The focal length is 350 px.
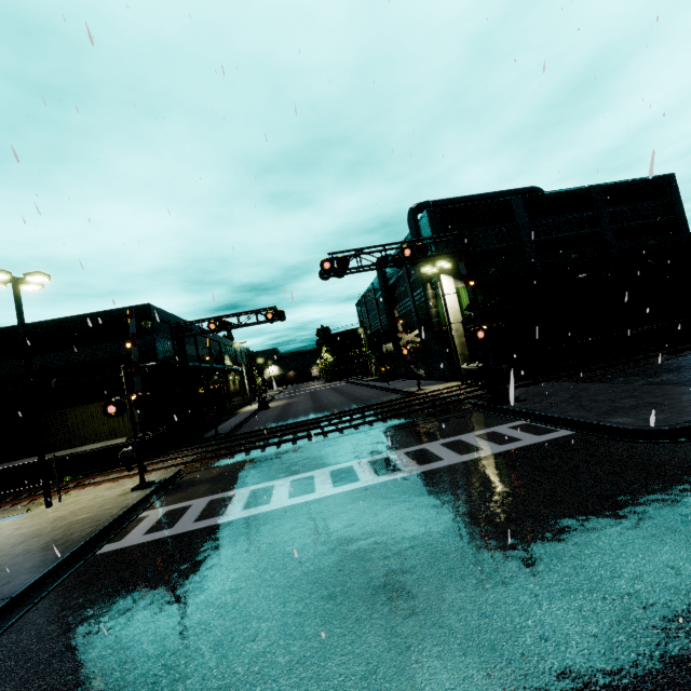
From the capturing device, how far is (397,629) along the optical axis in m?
4.63

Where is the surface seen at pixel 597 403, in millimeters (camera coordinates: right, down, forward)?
(9640, 2209, 13211)

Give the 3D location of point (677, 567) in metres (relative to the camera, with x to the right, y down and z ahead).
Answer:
(4.55, 3.04, 4.73)

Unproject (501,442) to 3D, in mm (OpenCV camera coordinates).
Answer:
(5299, 3282, 11734)

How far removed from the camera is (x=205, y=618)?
5684 millimetres

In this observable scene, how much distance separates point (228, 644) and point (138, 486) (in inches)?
461

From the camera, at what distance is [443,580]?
543cm

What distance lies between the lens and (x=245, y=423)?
33.2 metres

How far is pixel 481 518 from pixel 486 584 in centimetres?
202

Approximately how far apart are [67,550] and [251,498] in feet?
15.7

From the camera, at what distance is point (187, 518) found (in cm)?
1051

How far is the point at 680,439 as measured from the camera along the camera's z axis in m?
8.74

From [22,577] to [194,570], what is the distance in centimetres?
451

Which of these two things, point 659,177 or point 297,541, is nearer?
point 297,541

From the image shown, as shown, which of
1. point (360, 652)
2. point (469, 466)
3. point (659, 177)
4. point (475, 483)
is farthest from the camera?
point (659, 177)

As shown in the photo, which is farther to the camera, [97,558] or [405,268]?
[405,268]

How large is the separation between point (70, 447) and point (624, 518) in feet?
85.5

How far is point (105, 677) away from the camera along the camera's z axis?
4844 mm

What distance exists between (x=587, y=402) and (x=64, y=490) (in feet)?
78.3

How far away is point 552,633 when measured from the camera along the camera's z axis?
13.5 feet

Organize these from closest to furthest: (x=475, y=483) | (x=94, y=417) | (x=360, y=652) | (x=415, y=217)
(x=360, y=652) < (x=475, y=483) < (x=94, y=417) < (x=415, y=217)

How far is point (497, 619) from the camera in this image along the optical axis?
4.48m

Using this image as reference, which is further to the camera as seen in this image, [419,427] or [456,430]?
[419,427]
